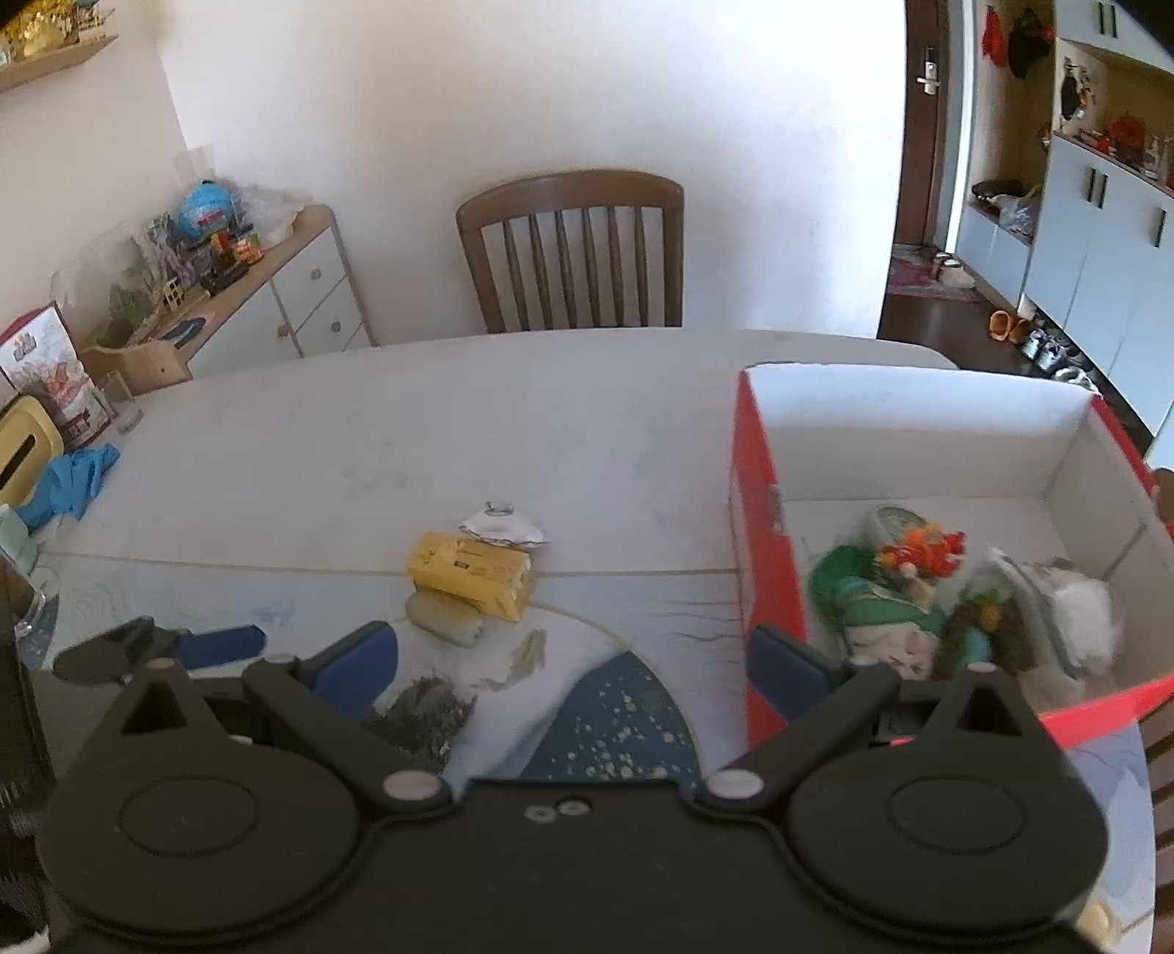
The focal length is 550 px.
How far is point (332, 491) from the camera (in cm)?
42.3
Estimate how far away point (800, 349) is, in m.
0.483
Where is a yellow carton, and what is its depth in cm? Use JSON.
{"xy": [495, 577], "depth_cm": 30.7}
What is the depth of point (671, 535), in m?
0.354
